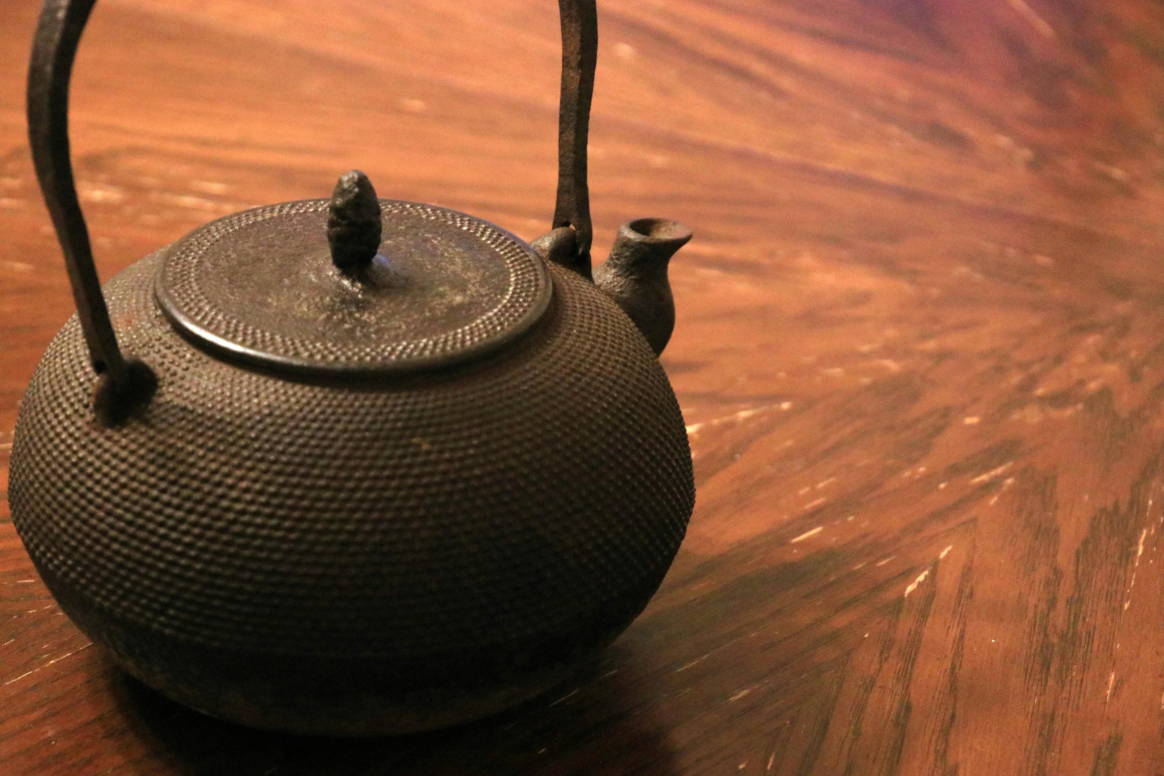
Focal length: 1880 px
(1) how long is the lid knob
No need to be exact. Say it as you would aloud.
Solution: Twenty-five millimetres
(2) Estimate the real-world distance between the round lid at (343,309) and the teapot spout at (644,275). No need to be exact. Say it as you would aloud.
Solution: One hundred ten millimetres
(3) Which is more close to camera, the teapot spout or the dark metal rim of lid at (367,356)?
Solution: The dark metal rim of lid
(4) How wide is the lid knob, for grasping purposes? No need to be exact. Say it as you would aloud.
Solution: Thirteen millimetres
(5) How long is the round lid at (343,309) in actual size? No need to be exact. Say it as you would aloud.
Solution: Ninety-six millimetres
